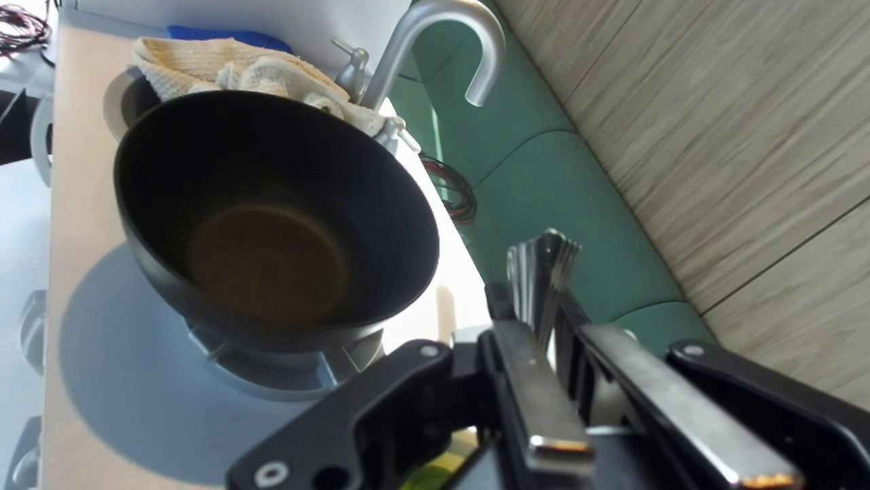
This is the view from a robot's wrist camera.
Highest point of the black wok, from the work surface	8.9cm
